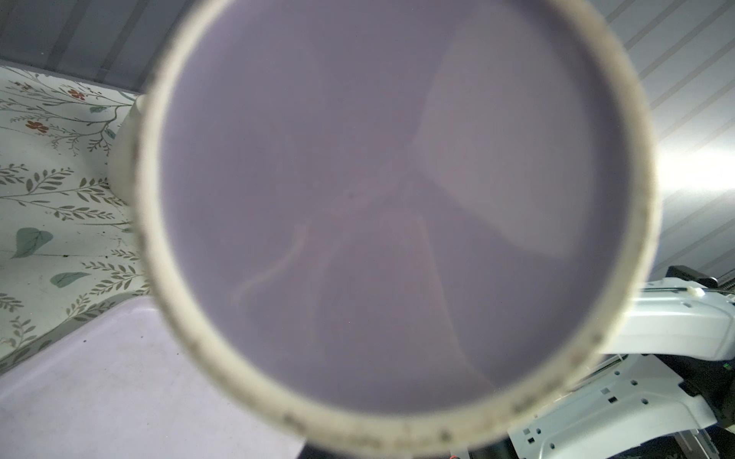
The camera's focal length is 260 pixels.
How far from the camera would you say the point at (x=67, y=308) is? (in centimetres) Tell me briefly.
Estimated at 20.2 centimeters.
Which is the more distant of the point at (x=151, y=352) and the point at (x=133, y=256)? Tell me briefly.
The point at (x=133, y=256).
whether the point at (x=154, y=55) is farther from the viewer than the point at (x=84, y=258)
Yes.
